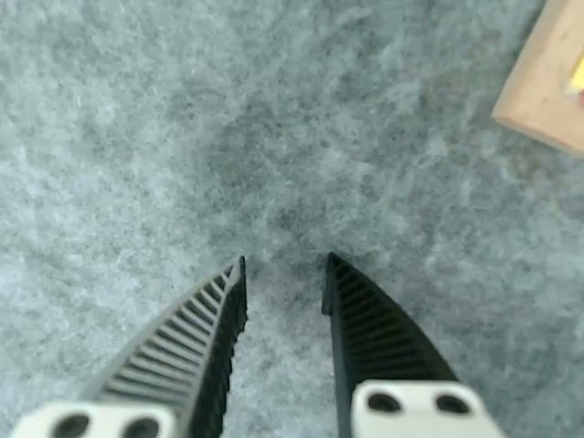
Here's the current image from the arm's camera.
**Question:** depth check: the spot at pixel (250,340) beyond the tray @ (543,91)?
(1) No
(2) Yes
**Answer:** (2)

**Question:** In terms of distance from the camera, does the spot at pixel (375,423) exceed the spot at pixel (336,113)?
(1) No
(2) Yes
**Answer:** (1)

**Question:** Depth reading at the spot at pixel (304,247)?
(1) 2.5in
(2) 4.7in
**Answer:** (2)

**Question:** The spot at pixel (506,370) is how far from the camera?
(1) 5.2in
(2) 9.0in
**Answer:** (1)

